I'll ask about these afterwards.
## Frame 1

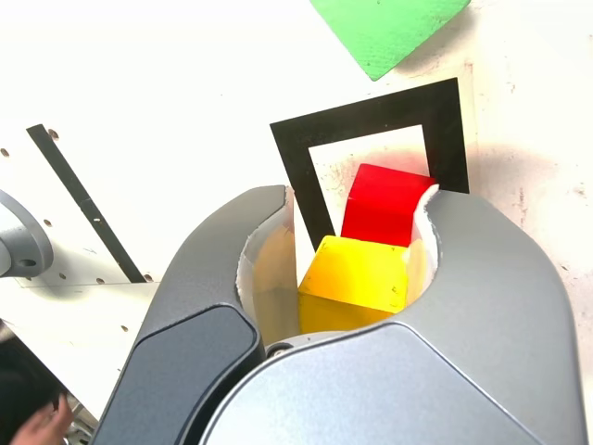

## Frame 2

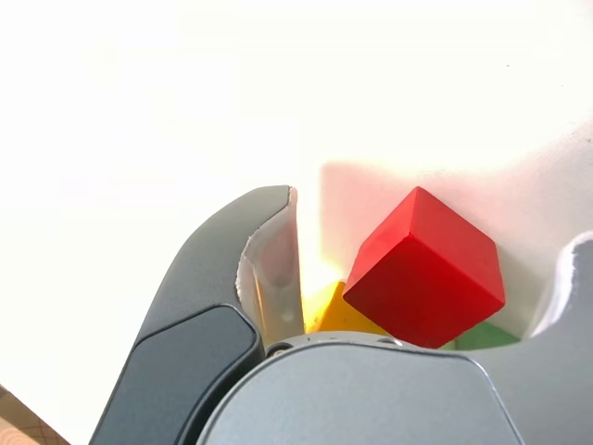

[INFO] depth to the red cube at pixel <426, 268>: 12 cm
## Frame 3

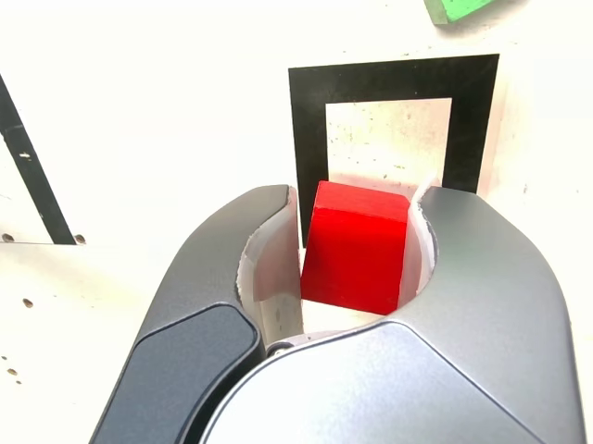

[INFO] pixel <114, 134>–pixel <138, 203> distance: 5 cm
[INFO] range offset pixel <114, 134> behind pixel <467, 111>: 4 cm
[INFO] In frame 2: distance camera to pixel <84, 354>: 34 cm
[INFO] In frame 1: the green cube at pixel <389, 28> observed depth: 13 cm
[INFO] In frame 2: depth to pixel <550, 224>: 14 cm
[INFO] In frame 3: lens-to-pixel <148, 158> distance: 22 cm
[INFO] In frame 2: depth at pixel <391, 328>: 14 cm
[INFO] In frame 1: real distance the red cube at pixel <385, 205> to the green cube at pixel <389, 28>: 7 cm
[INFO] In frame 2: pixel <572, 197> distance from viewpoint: 13 cm
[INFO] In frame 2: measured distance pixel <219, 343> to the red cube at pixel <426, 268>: 8 cm
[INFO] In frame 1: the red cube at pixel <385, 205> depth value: 17 cm
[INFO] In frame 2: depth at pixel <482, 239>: 14 cm
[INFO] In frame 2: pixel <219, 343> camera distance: 7 cm
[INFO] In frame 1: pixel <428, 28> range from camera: 12 cm
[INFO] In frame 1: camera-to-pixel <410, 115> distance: 18 cm
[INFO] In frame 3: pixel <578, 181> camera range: 18 cm
